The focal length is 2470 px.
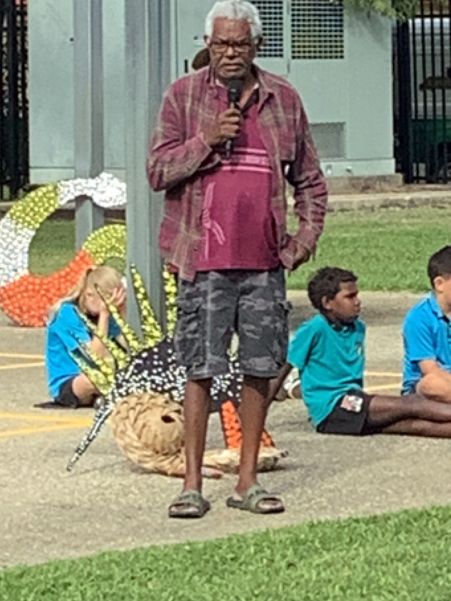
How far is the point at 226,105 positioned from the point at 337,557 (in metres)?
1.82

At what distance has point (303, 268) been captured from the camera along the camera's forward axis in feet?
64.3

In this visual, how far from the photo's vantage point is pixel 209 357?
876 centimetres

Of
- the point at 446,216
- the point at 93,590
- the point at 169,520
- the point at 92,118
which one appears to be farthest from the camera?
the point at 446,216

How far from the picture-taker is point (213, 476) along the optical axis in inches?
377

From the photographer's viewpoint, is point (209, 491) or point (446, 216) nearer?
point (209, 491)

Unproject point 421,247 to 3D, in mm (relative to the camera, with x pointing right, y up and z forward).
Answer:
(1703, 461, 21437)

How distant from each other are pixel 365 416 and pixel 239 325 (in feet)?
6.52

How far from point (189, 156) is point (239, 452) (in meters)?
1.28

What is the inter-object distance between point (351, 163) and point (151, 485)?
2094 centimetres

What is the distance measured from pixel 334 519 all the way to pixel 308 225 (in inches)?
42.3

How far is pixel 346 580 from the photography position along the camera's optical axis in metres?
7.37

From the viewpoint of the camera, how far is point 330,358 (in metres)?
10.7

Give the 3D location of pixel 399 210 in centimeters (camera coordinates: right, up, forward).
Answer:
(197, 102, 2794)

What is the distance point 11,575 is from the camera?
297 inches

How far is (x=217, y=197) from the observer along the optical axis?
28.6 ft

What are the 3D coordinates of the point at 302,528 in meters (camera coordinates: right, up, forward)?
(0.26, -0.77, 8.36)

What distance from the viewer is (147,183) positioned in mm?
10878

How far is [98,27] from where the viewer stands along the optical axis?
15.3m

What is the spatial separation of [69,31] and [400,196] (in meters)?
4.77

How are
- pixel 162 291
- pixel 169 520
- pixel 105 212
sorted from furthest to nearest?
pixel 105 212 > pixel 162 291 > pixel 169 520

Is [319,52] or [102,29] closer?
[102,29]

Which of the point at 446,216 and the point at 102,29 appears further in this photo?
the point at 446,216
